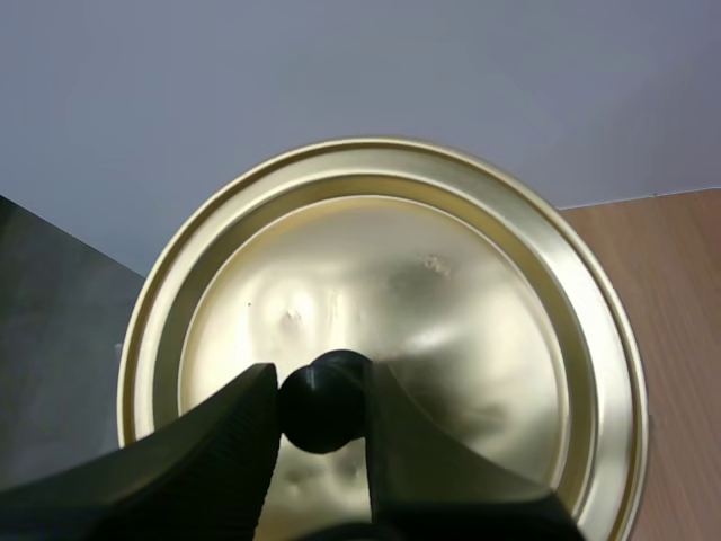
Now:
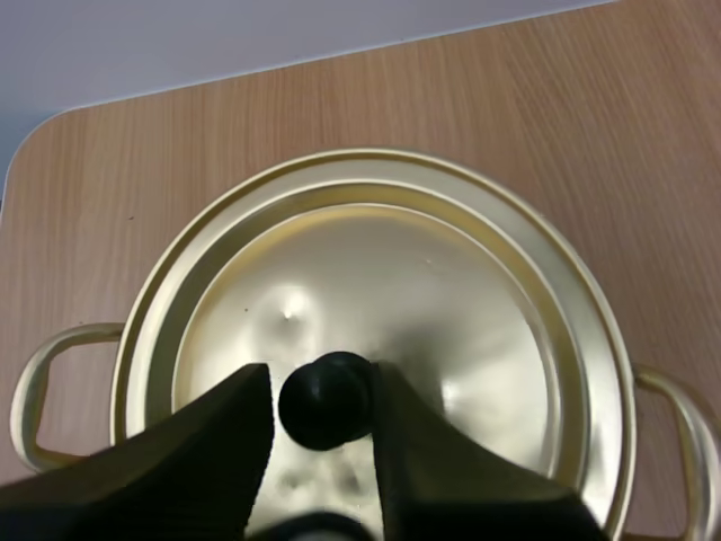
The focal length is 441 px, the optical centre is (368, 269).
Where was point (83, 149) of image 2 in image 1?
hidden
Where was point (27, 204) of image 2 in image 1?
hidden
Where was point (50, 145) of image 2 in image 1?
hidden
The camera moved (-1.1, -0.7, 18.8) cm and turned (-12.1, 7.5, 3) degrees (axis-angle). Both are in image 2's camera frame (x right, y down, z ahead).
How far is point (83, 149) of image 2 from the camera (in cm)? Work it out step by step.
Match in image 1: hidden, so can't triangulate
Estimated depth ≈ 28.6 cm
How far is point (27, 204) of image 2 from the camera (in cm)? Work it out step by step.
Match in image 1: hidden, so can't triangulate
Estimated depth ≈ 28.1 cm
